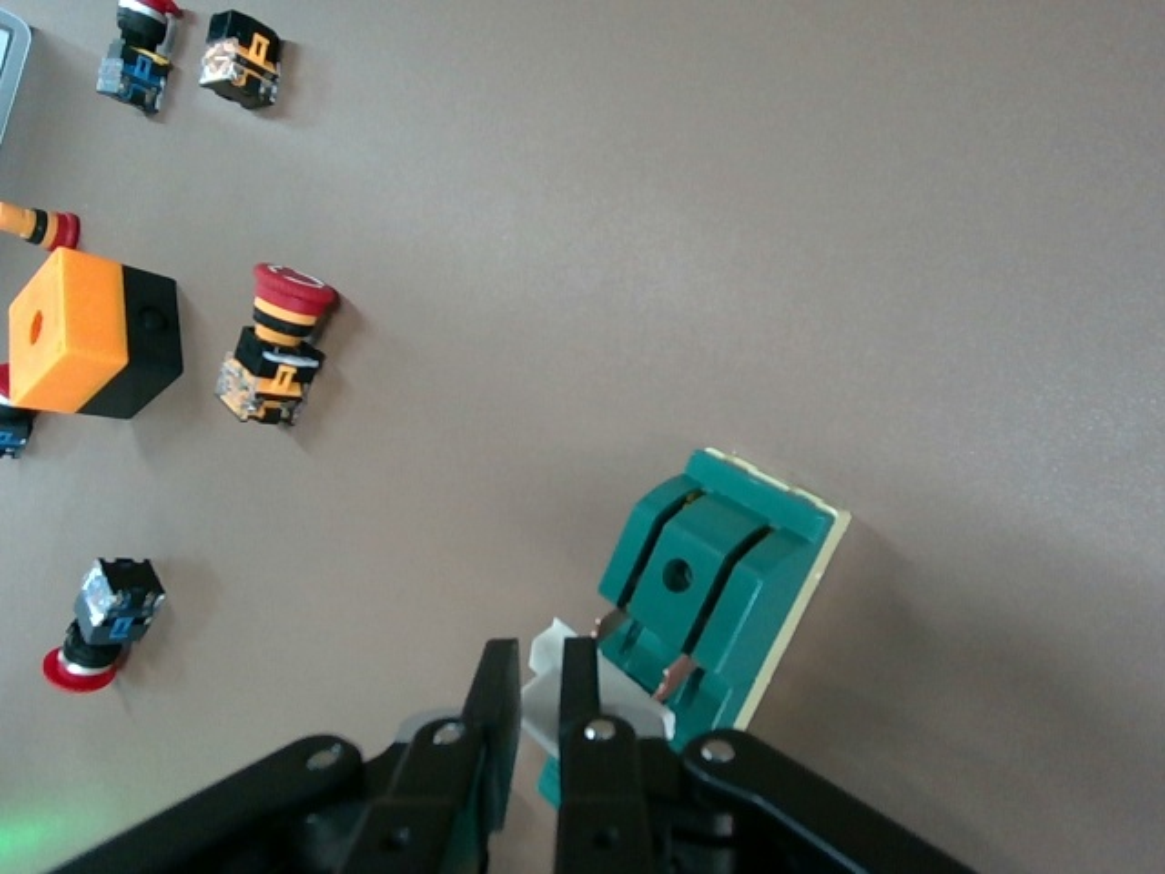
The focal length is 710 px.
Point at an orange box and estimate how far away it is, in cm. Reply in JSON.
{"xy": [66, 319], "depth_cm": 39.2}
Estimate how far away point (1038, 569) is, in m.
0.177
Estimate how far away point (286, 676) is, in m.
0.344
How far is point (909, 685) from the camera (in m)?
0.190
